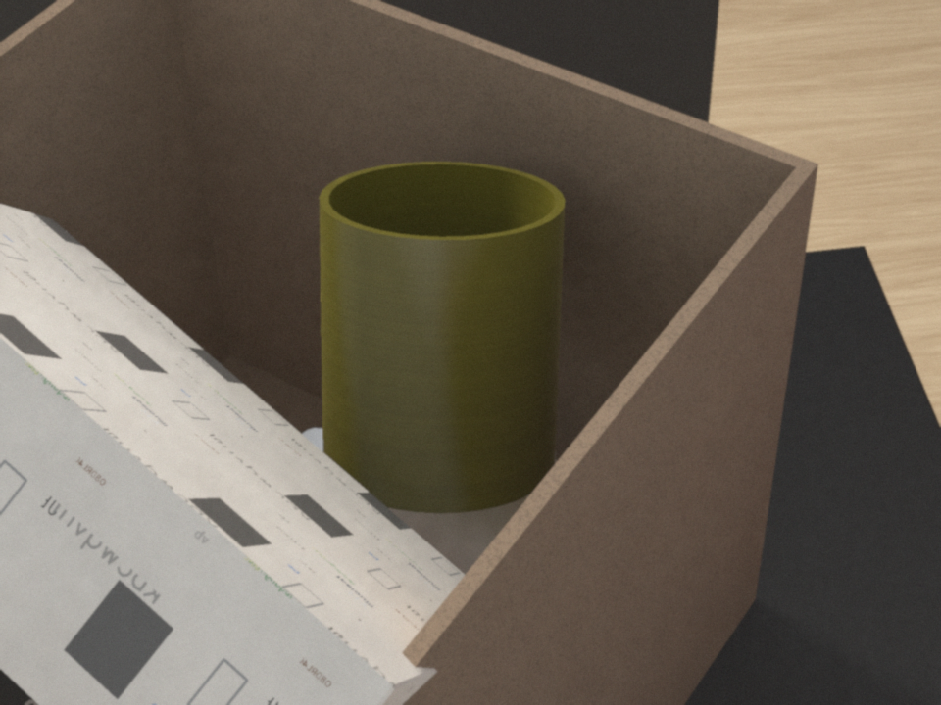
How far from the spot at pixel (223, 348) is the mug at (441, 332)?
about 26.7 cm
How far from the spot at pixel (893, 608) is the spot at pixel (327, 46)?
about 30.6 cm
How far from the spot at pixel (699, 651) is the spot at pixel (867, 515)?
about 11.5 cm
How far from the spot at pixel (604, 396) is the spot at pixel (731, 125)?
about 170.7 cm
